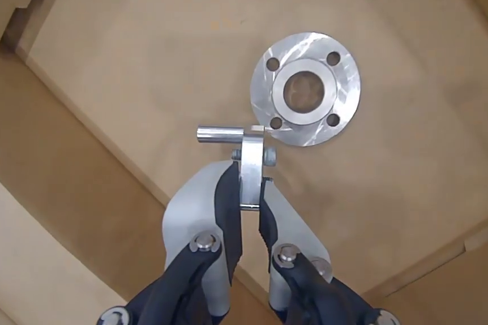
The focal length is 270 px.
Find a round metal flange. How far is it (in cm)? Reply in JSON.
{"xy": [305, 89], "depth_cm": 14.8}
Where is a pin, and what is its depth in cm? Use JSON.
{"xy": [245, 152], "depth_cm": 12.7}
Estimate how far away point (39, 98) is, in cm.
17.6
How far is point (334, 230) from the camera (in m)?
0.174
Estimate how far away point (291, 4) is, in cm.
13.9
